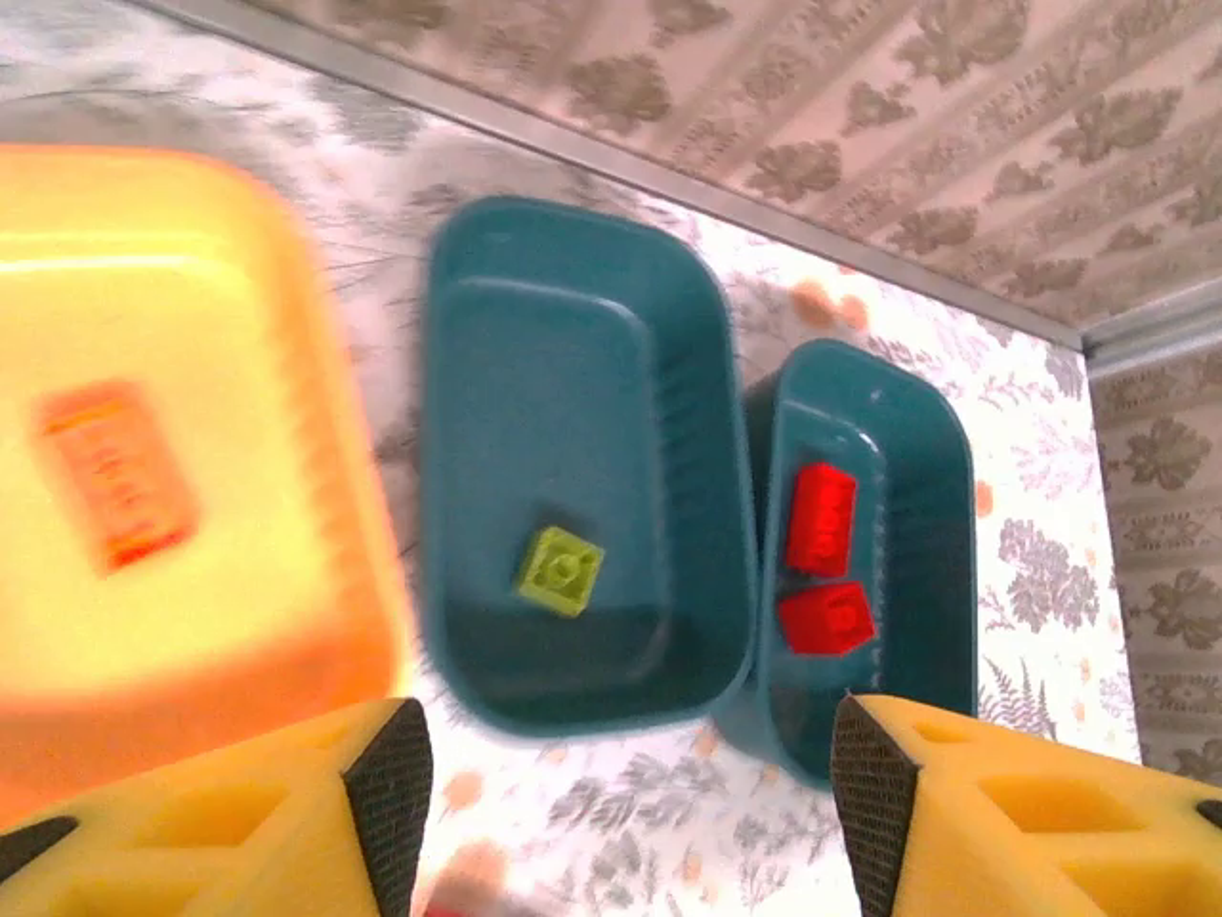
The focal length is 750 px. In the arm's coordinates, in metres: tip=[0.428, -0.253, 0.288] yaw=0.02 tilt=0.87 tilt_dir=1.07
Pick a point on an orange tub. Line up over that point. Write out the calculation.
Orange tub: at (201, 581)
Spot straight below the gripper: (314, 690)
Offset right in the image: about -0.047 m
Offset up in the image: about 0.044 m
Image right, in the arm's axes = (cos(yaw), sin(yaw)) = (cos(0.02), sin(0.02)) = (1.000, 0.020)
Image up, in the arm's axes = (-sin(yaw), cos(yaw)) = (-0.020, 1.000)
Move = offset right * image right + offset up * image up = -0.047 * (1.000, 0.020) + 0.044 * (-0.020, 1.000) = (-0.048, 0.043) m
Target = tip + move = (0.428, -0.253) + (-0.048, 0.043) = (0.380, -0.210) m
Length of the move = sqrt((-0.048)^2 + 0.043^2) = 0.064 m
Already lined up (within 0.02 m)? 0.064 >= 0.02, so no
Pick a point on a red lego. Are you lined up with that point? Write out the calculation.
Red lego: at (825, 619)
Spot straight below the gripper: (314, 690)
Offset right in the image: about 0.260 m
Offset up in the image: about 0.032 m
Image right, in the arm's axes = (cos(yaw), sin(yaw)) = (cos(0.02), sin(0.02)) = (1.000, 0.020)
Image up, in the arm's axes = (-sin(yaw), cos(yaw)) = (-0.020, 1.000)
Move = offset right * image right + offset up * image up = 0.260 * (1.000, 0.020) + 0.032 * (-0.020, 1.000) = (0.259, 0.037) m
Target = tip + move = (0.428, -0.253) + (0.259, 0.037) = (0.687, -0.216) m
Length of the move = sqrt(0.259^2 + 0.037^2) = 0.262 m
Lined up (within 0.02 m)? 0.262 >= 0.02, so no
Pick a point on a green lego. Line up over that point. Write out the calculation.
Green lego: at (562, 564)
Spot straight below the gripper: (314, 690)
Offset right in the image: about 0.108 m
Offset up in the image: about 0.057 m
Image right, in the arm's axes = (cos(yaw), sin(yaw)) = (cos(0.02), sin(0.02)) = (1.000, 0.020)
Image up, in the arm's axes = (-sin(yaw), cos(yaw)) = (-0.020, 1.000)
Move = offset right * image right + offset up * image up = 0.108 * (1.000, 0.020) + 0.057 * (-0.020, 1.000) = (0.107, 0.059) m
Target = tip + move = (0.428, -0.253) + (0.107, 0.059) = (0.535, -0.194) m
Length of the move = sqrt(0.107^2 + 0.059^2) = 0.122 m
Already lined up (within 0.02 m)? 0.122 >= 0.02, so no
